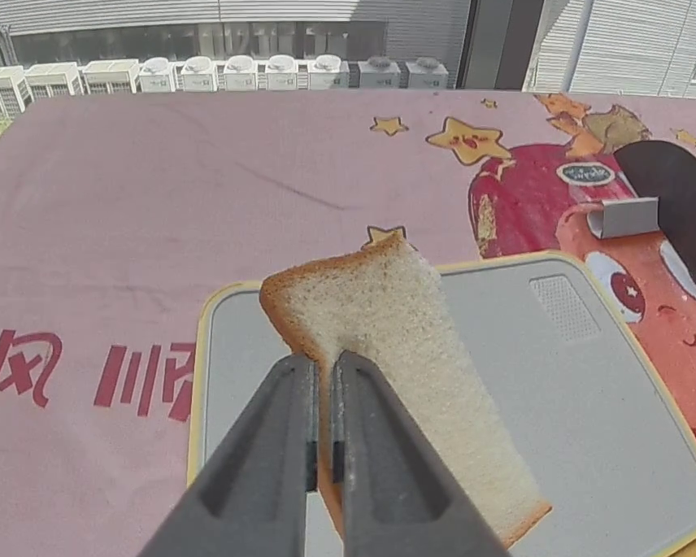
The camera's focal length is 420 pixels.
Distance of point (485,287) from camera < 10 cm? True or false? False
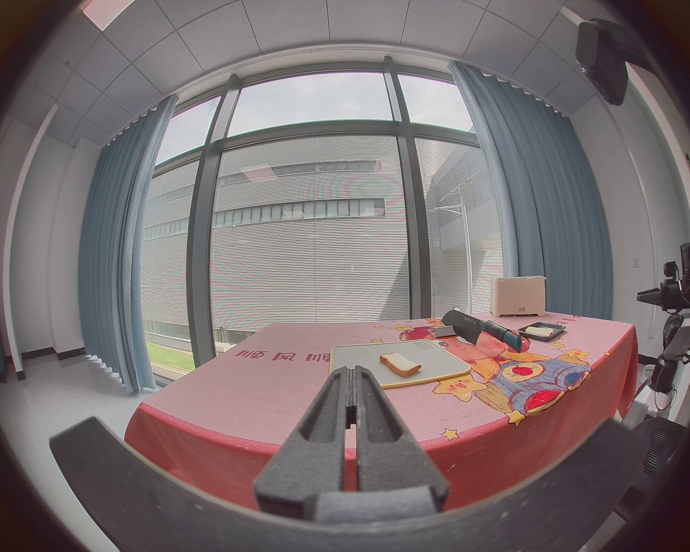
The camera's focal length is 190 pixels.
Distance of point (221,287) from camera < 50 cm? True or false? False
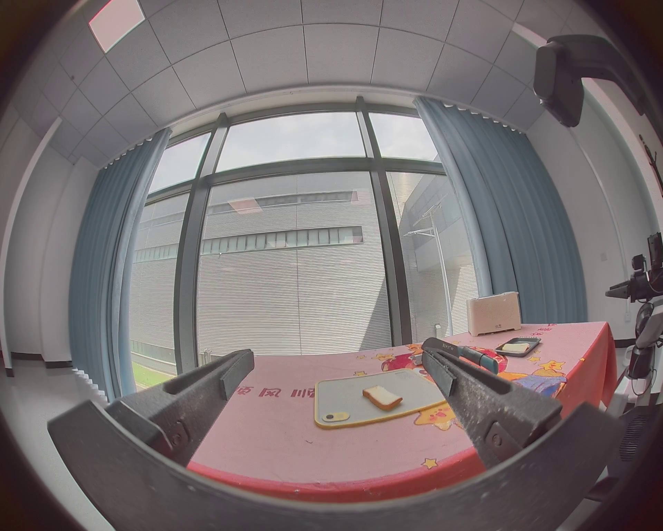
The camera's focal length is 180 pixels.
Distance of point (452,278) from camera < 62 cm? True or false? False
